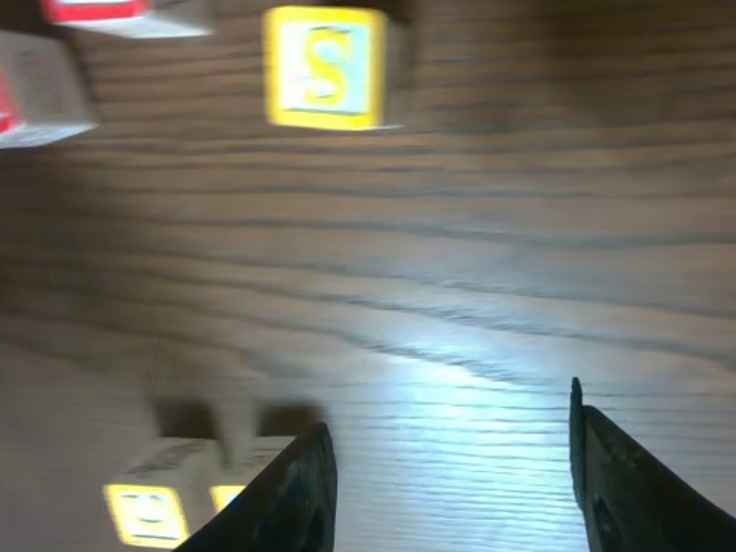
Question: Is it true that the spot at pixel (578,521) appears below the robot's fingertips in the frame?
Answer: yes

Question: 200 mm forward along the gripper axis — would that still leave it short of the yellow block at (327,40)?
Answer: no

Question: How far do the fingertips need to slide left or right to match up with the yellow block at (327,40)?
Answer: left 29 mm

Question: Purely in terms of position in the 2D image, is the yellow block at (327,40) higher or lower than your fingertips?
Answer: higher

